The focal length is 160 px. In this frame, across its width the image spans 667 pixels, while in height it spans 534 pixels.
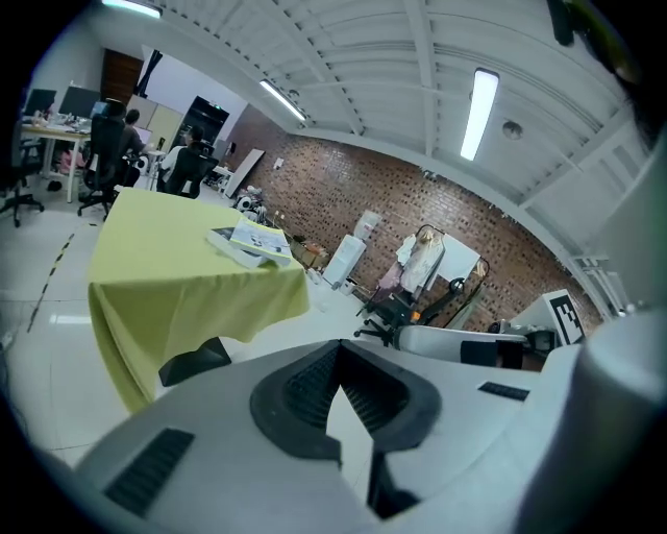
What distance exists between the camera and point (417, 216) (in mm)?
2280

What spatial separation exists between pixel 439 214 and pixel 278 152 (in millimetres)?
4309

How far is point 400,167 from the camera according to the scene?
2.386 meters

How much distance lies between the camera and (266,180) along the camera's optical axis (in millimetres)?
3879

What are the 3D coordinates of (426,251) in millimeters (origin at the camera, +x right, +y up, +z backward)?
(1147, 181, -1836)

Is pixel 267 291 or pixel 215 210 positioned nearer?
pixel 267 291

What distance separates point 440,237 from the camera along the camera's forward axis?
1.762 m

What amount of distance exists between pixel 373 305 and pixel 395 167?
237.1 centimetres

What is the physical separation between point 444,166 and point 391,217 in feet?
4.231

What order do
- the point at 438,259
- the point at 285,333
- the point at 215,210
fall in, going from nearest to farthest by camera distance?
the point at 215,210, the point at 285,333, the point at 438,259

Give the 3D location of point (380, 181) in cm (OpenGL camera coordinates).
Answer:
(79.1, 148.9, -254.3)

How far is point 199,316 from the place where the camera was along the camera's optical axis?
31.7 centimetres

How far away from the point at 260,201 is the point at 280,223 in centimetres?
87.6

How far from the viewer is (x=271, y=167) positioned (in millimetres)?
3825

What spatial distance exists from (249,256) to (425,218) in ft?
8.367

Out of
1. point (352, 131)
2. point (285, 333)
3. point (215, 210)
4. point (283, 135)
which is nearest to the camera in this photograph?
point (215, 210)

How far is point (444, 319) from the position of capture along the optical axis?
78.51 inches

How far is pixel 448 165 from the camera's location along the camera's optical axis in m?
2.021

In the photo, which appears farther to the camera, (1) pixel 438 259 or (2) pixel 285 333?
(1) pixel 438 259

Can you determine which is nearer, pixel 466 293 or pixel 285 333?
pixel 285 333

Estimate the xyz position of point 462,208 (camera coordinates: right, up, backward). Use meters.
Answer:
(1.921, 0.887, -1.954)

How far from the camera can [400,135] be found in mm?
2340

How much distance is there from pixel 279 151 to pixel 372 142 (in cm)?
267.1
